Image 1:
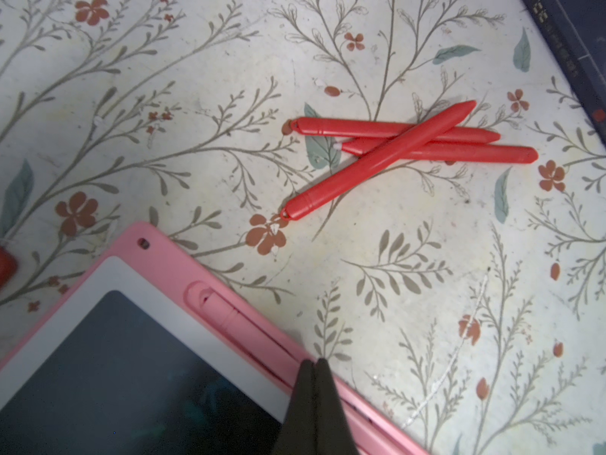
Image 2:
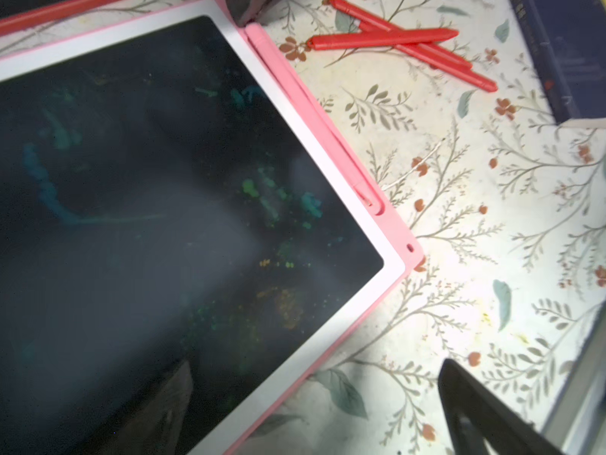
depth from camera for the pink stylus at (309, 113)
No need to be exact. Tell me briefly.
Maybe 146 millimeters.
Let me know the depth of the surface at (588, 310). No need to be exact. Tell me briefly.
It's roughly 159 millimeters from the lens.
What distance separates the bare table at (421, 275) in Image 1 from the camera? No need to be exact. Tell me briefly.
Around 119 millimeters.
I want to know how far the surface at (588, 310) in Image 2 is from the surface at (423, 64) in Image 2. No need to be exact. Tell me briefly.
Estimated: 190 millimeters.
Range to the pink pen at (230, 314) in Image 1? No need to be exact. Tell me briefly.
Somewhere near 101 millimeters.
